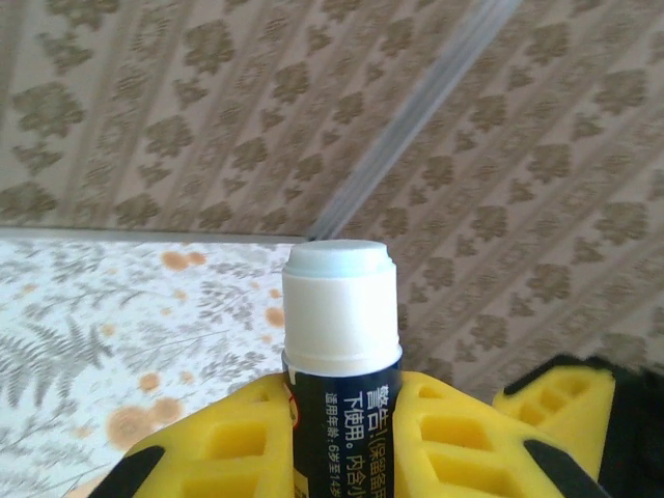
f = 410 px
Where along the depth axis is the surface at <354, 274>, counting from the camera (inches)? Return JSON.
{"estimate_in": 2.9}
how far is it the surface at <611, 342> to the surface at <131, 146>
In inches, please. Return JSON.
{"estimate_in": 29.3}
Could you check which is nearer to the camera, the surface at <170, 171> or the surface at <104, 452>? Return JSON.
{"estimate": "surface at <104, 452>"}
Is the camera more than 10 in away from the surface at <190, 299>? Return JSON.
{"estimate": true}
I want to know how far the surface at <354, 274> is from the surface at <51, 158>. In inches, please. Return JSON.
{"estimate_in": 21.7}
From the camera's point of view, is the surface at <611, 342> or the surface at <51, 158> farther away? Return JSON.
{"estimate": "surface at <611, 342>"}
